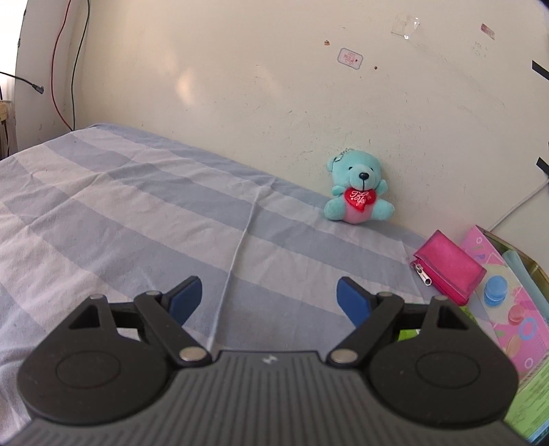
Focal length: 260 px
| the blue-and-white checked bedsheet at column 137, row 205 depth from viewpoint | 23.7 centimeters. |
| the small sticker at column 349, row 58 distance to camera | 29.6 centimeters. |
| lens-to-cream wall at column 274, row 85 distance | 33.9 centimeters. |
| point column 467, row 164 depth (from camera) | 32.2 centimeters. |
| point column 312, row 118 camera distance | 35.4 centimeters. |
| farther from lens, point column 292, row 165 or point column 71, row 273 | Point column 292, row 165. |
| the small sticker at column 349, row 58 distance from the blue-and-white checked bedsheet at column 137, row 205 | 33.3 centimeters. |
